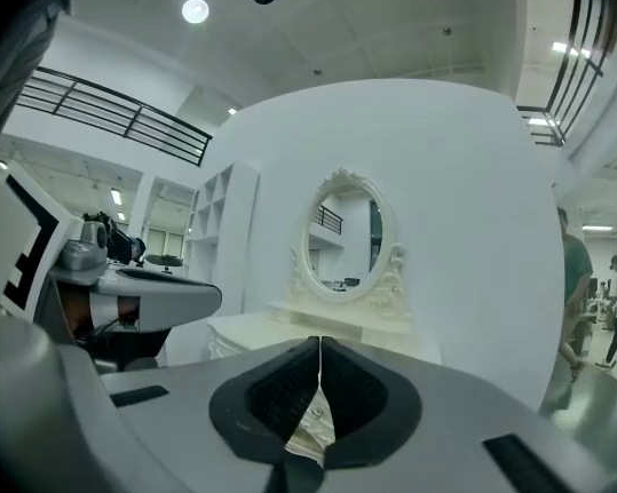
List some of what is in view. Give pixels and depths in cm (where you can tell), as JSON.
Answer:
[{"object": "mirror", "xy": [346, 239]}, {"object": "table", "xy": [283, 327], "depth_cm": 80.4}]

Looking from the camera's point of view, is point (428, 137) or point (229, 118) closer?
point (428, 137)

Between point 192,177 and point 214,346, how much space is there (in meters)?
3.199

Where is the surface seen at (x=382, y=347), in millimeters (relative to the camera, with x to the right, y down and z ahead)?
(270, 370, 543)

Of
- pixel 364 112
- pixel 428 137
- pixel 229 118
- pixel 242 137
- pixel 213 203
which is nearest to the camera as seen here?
pixel 428 137

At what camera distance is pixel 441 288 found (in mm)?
579

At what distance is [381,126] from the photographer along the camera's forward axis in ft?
2.859

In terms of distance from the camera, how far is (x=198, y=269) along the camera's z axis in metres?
1.666

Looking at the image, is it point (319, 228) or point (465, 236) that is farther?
point (319, 228)

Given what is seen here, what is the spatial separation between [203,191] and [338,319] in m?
1.880

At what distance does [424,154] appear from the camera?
0.706 m

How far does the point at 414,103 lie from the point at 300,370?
1321 millimetres

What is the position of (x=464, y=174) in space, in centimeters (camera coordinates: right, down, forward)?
(69.6, -33.8, 58.3)

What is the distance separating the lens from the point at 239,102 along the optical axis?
3667 mm

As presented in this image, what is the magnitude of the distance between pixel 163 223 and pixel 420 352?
665.1 cm

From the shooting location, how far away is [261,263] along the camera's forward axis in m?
1.251

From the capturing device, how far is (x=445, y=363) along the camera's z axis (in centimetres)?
49.4

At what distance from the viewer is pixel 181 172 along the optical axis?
2645 millimetres
